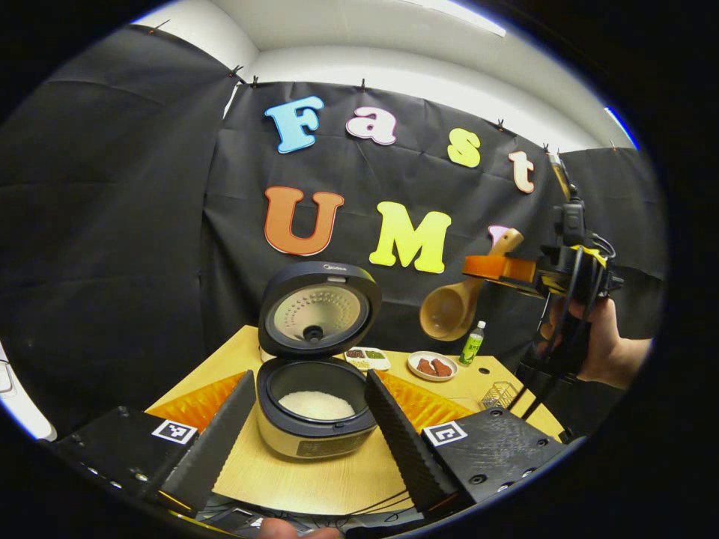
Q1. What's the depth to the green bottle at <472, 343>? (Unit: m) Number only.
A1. 0.758

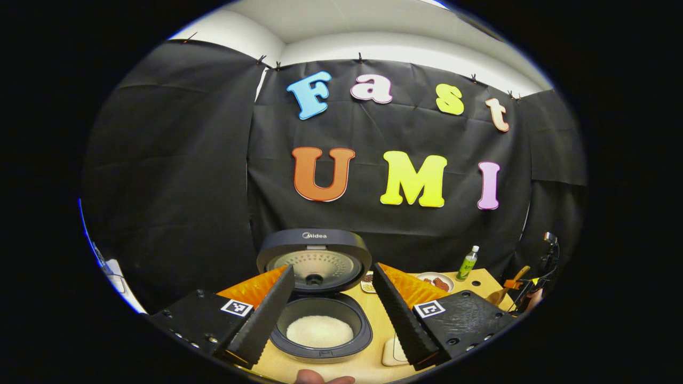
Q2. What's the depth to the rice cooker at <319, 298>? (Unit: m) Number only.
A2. 0.328

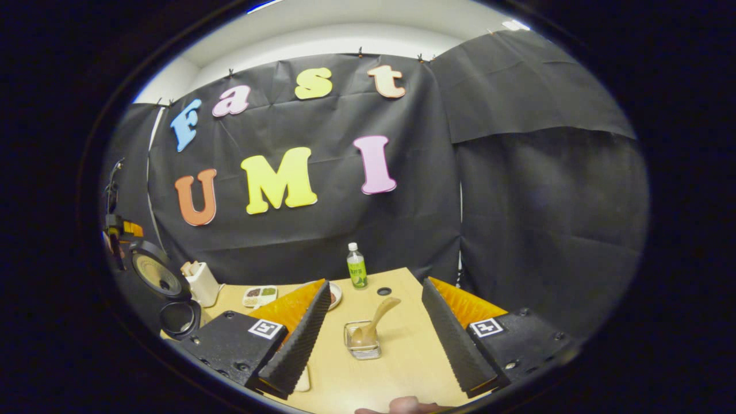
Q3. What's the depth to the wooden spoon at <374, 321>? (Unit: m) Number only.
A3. 0.337

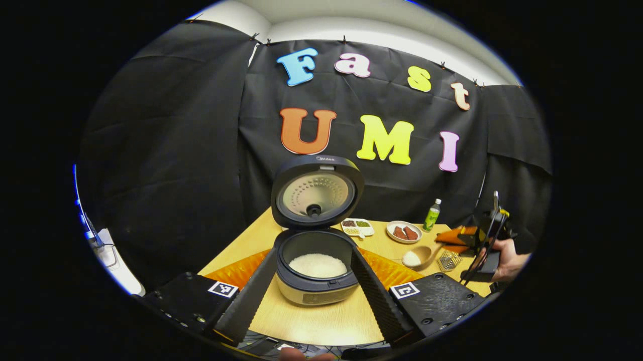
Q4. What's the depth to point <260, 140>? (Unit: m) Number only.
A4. 0.807

